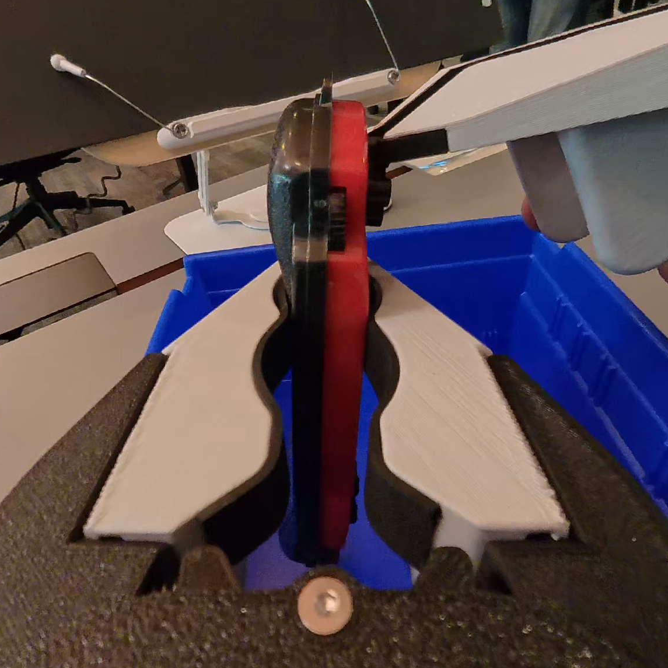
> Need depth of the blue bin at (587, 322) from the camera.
0.22 meters
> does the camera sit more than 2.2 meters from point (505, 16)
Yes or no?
no
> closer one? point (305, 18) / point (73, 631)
point (73, 631)
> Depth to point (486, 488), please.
0.07 meters
